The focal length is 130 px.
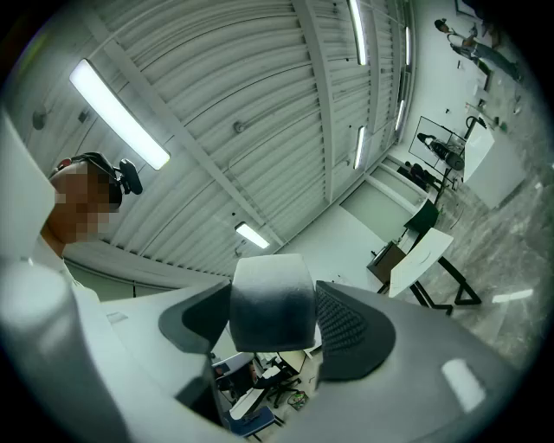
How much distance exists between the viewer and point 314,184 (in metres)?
3.17

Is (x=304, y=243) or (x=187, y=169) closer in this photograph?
(x=187, y=169)

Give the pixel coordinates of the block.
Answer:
(270, 298)

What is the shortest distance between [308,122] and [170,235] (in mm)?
2927

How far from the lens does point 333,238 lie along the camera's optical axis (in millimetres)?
3674

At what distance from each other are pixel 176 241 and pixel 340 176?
4431 millimetres

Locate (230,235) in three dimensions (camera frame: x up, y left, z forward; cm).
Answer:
(-36.0, 92.5, 263.4)

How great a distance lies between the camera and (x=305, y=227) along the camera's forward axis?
4.12 meters

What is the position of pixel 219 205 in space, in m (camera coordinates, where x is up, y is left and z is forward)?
(0.210, 0.892, 2.000)

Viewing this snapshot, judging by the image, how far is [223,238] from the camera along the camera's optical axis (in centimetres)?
255.9

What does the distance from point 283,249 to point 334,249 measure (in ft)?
5.04

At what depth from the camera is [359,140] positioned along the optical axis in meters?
2.41

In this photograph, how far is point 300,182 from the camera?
281.2 centimetres

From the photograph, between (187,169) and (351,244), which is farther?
(351,244)

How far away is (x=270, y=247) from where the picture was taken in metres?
3.94

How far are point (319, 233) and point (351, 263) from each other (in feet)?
4.20

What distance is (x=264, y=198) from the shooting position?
2.48 metres

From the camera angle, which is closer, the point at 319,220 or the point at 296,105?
the point at 296,105
